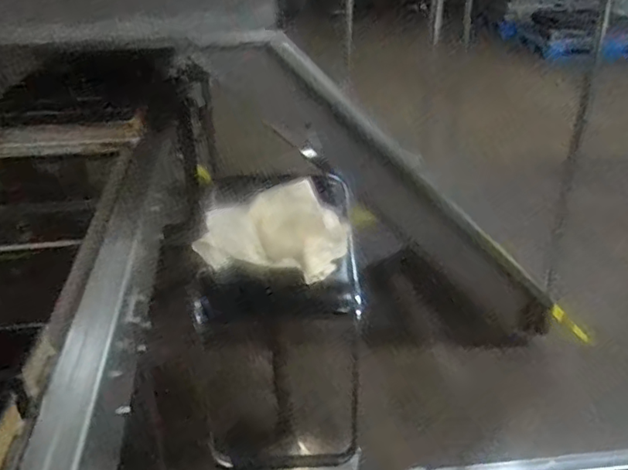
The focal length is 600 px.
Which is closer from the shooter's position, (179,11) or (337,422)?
(179,11)

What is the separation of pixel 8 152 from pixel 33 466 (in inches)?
37.82

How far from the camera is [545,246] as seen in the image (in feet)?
5.578

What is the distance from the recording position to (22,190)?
138.5 cm

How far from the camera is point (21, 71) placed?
1.368m

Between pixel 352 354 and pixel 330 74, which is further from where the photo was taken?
pixel 352 354

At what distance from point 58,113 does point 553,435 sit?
167.6 cm

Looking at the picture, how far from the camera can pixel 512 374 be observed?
1853 mm

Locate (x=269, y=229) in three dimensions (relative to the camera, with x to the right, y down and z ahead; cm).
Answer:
(-9.9, -1.3, 132.6)

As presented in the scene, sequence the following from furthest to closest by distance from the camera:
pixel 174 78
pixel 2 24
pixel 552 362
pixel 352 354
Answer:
1. pixel 552 362
2. pixel 352 354
3. pixel 174 78
4. pixel 2 24

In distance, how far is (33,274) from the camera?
4.199ft

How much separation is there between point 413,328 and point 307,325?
42.1cm

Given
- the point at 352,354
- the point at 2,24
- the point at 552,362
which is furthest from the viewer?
the point at 552,362

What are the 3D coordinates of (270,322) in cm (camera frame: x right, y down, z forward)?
(-11.6, 23.4, 159.1)

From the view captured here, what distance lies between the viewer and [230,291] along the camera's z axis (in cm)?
155.8

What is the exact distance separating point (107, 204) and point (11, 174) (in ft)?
1.633

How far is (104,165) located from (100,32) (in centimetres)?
30.3

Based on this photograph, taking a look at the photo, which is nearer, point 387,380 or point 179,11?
point 179,11

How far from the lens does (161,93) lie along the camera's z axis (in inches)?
58.67

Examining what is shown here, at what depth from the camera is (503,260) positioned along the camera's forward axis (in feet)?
5.715

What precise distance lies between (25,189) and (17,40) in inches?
13.17

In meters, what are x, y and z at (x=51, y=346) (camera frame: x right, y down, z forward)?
(-0.305, 0.130, 0.694)

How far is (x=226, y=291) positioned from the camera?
1.559 meters
